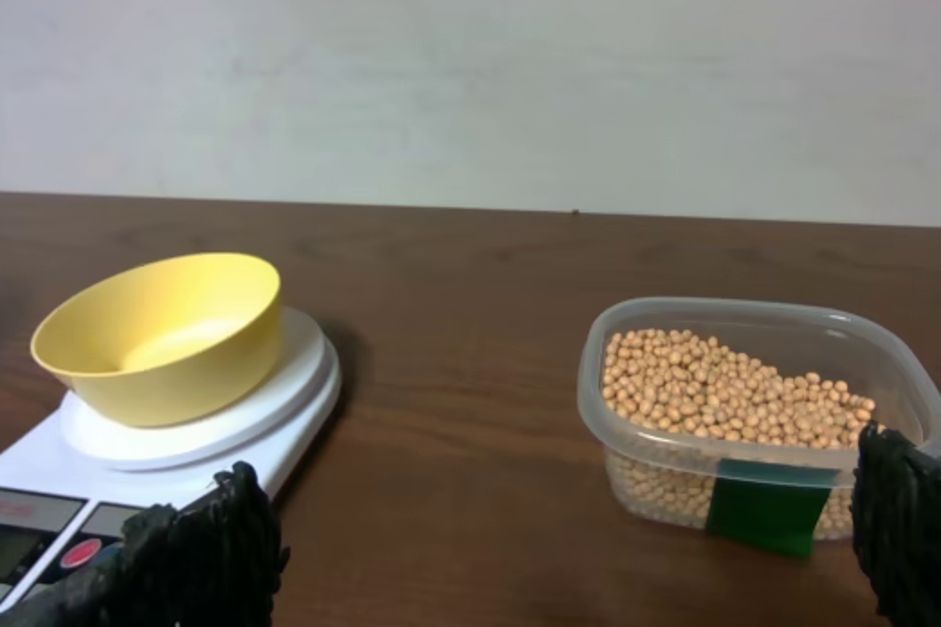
If the photo were flipped vertically, which side would the scale at column 89, row 467 be on, left or right?
Left
If this photo were printed on thin paper and viewed from the printed side, on which side would the bowl at column 157, row 341 be: right or left?
Left
